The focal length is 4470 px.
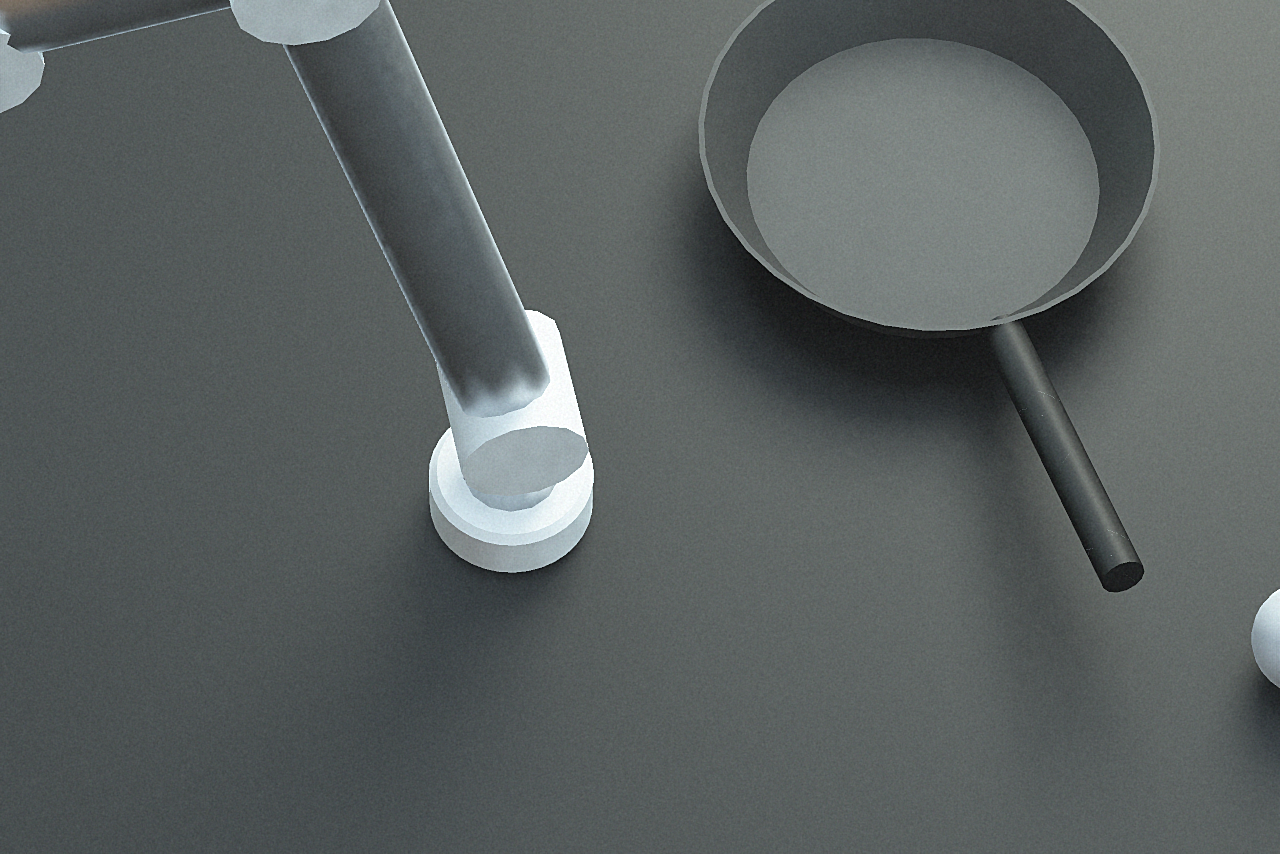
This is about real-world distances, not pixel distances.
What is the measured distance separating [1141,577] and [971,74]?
1.150 feet

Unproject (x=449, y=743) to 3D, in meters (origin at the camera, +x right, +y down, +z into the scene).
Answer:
(-0.093, 0.154, 2.175)

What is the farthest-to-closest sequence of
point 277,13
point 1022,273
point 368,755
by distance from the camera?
point 1022,273 > point 368,755 > point 277,13

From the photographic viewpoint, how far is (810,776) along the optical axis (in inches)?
85.46

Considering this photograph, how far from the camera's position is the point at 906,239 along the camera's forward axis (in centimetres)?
233.1

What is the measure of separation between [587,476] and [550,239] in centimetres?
16.8

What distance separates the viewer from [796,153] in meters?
2.357

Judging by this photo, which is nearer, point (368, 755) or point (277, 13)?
point (277, 13)

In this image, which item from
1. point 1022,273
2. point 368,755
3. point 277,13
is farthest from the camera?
point 1022,273

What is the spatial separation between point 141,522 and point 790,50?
435 mm

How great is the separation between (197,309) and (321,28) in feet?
1.661

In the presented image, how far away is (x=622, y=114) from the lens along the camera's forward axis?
237.3 centimetres

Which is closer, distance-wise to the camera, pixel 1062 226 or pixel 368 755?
pixel 368 755

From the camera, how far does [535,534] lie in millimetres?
2199

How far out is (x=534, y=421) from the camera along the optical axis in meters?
2.121

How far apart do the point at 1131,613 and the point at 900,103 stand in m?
0.324

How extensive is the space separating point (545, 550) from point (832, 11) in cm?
36.2

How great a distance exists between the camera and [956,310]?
230.8cm

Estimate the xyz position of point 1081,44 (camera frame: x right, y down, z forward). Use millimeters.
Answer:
(234, -202, 2364)

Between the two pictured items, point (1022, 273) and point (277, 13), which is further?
point (1022, 273)

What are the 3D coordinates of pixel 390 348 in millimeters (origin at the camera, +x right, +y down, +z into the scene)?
(-128, -40, 2293)

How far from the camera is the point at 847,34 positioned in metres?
2.390

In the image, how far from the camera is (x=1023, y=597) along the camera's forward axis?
222.6 centimetres
